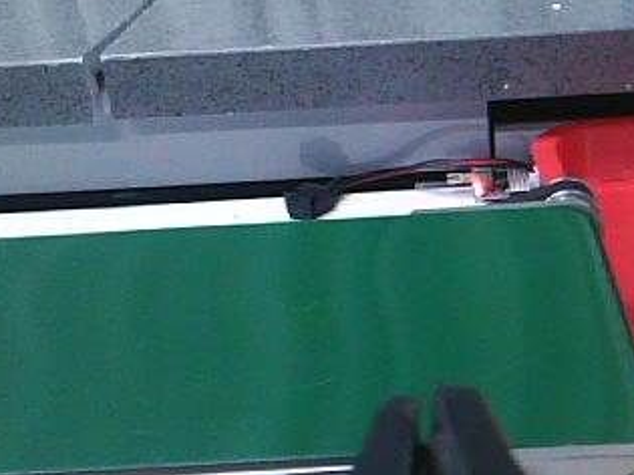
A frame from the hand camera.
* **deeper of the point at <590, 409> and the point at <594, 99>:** The point at <594, 99>
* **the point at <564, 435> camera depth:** 27cm
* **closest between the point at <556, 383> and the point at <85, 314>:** The point at <556, 383>
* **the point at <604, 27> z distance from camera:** 51cm
